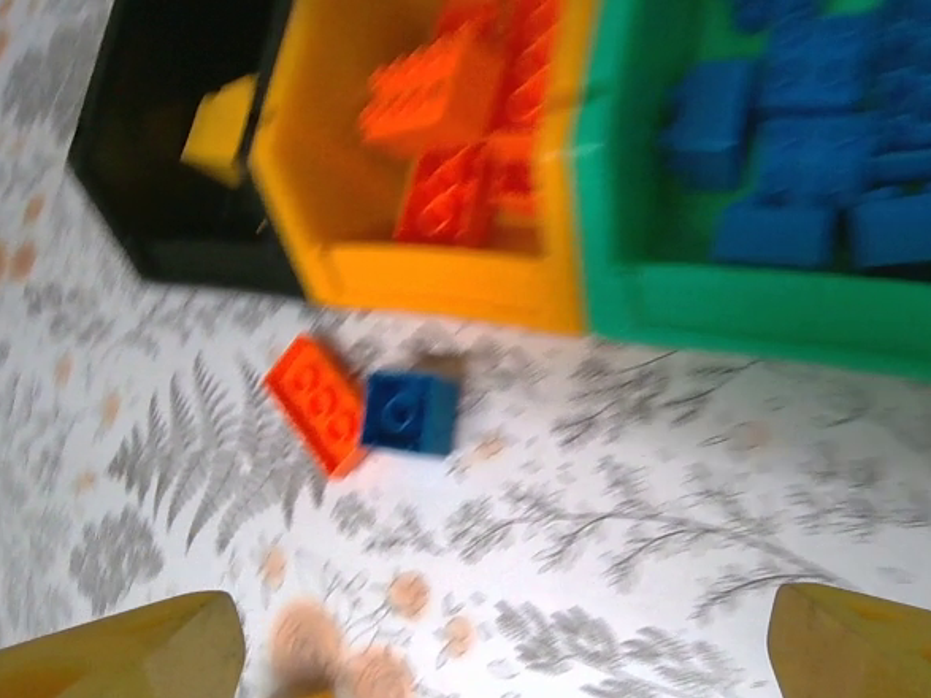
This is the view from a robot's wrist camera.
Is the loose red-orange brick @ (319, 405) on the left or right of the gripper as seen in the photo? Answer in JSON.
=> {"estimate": "left"}
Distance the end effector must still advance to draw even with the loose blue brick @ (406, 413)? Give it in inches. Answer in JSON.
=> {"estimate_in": 5.9}
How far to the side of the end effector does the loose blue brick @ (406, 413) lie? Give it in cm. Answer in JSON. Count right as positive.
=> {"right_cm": -3.6}
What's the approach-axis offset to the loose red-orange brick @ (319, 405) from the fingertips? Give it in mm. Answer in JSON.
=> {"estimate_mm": 180}
